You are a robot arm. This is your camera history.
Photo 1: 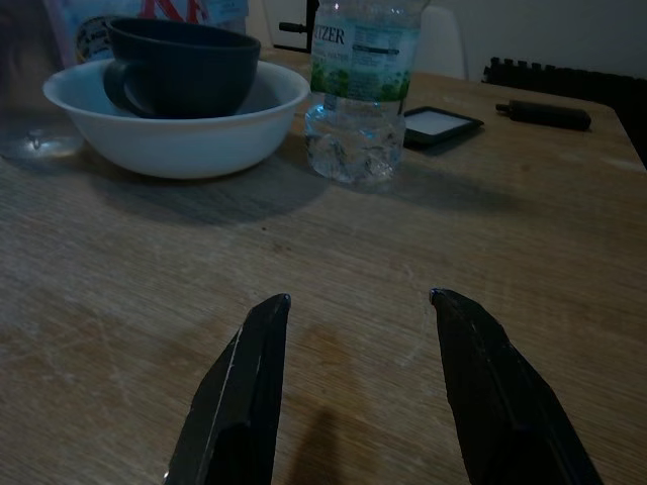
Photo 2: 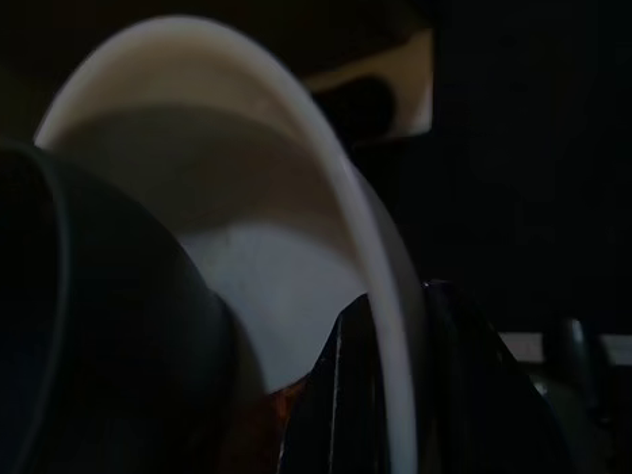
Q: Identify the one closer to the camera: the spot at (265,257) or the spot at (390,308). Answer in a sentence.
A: Weighing the spot at (265,257) against the spot at (390,308) for camera distance, the nearer is the spot at (390,308).
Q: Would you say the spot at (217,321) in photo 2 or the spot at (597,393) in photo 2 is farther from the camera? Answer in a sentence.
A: Of the spot at (217,321) in photo 2 and the spot at (597,393) in photo 2, the one sitting further away is the spot at (597,393) in photo 2.
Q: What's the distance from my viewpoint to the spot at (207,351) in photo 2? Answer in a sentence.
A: The camera is separated from the spot at (207,351) in photo 2 by 0.123 metres.
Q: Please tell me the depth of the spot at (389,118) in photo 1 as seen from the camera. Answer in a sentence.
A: The spot at (389,118) in photo 1 has a depth from the camera of 0.265 metres.
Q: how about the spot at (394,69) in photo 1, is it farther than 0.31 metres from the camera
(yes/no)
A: no
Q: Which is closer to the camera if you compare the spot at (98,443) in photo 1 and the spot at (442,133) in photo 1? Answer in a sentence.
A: Looking at the spot at (98,443) in photo 1 and the spot at (442,133) in photo 1, the camera sits closer to the spot at (98,443) in photo 1.
